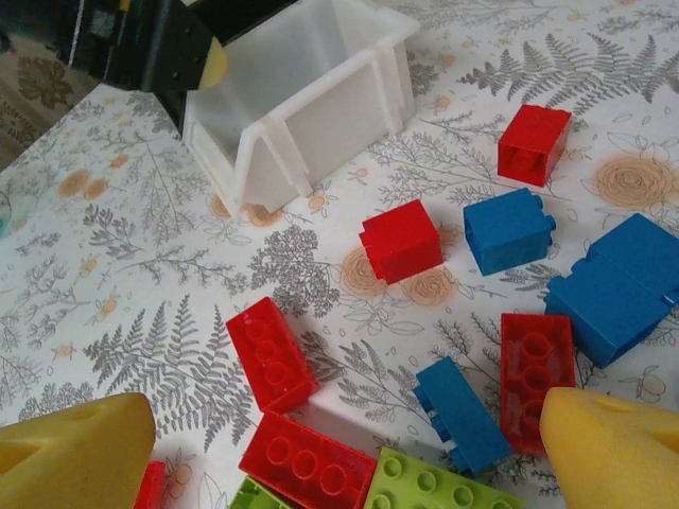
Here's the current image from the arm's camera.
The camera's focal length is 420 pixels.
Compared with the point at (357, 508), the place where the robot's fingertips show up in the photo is higher.
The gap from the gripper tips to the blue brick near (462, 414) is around 4.4 inches.
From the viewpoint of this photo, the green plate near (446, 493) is 7.0 inches away.
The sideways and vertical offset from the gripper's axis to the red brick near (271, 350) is 1.6 inches left and 3.2 inches down.
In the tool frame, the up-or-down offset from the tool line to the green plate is 3.9 inches down.
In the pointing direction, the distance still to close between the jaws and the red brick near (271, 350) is 4.9 inches.
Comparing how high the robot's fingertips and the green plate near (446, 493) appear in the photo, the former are higher.
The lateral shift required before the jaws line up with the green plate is 1.7 inches right.
